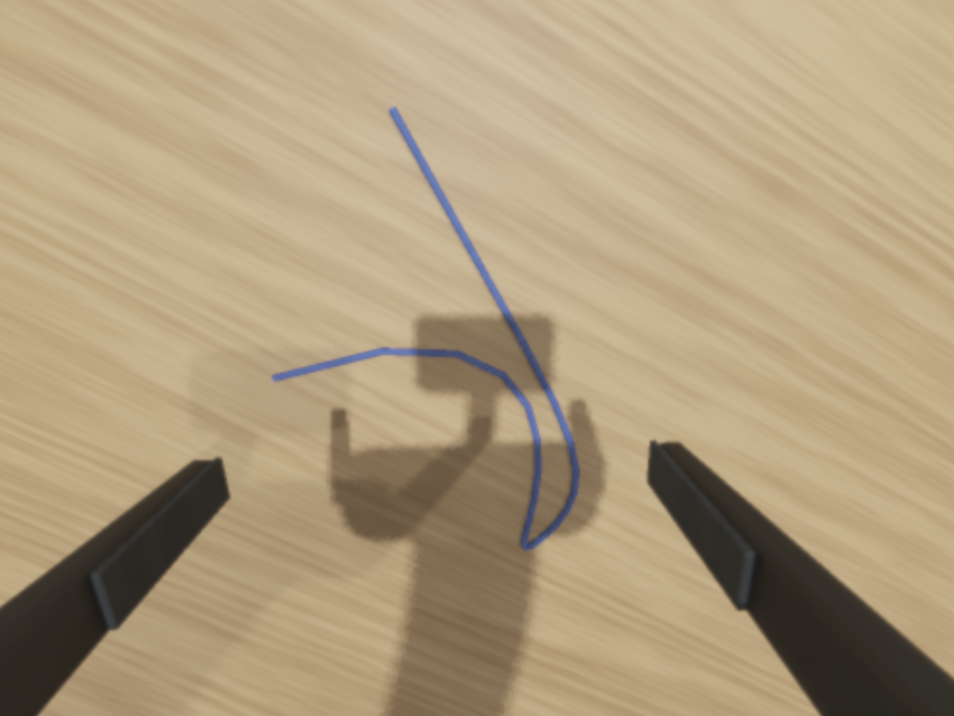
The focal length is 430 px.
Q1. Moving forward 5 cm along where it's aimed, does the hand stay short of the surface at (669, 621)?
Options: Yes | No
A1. Yes

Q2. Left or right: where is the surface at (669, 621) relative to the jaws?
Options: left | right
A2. right

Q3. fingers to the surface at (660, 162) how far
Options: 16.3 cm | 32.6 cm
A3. 16.3 cm

